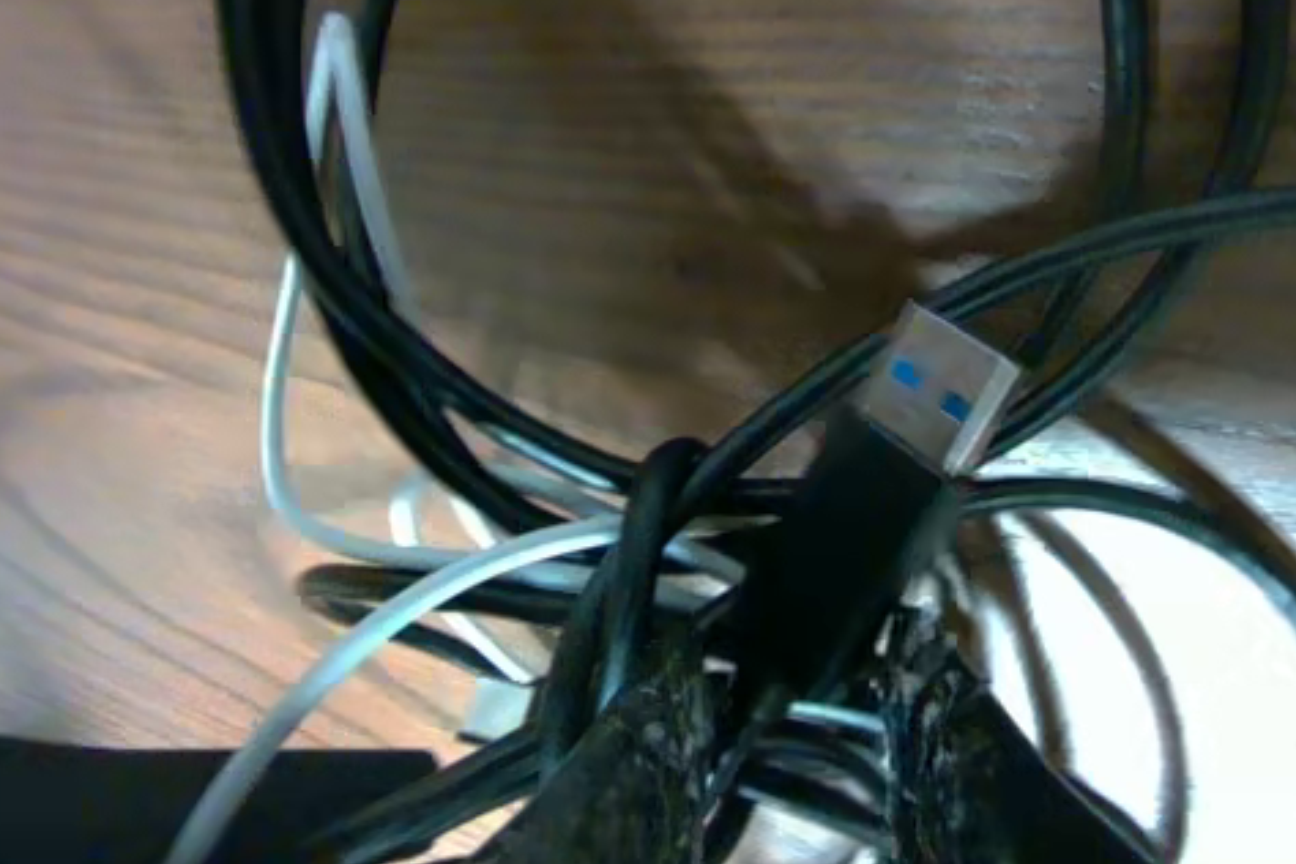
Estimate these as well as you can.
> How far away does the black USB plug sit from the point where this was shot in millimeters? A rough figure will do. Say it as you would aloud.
Ninety-eight millimetres
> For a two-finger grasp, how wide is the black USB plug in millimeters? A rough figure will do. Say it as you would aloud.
Sixteen millimetres
